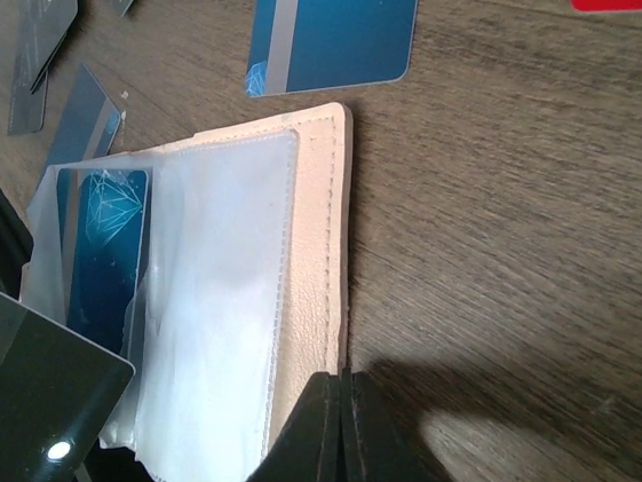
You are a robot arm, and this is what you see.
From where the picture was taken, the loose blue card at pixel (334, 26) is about 4.3 inches away.
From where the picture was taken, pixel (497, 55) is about 3.3 inches away.
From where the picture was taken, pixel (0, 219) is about 11.0 inches away.
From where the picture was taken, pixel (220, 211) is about 4.9 inches away.
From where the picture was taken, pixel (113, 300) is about 5.9 inches away.
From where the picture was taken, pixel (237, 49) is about 5.3 inches away.
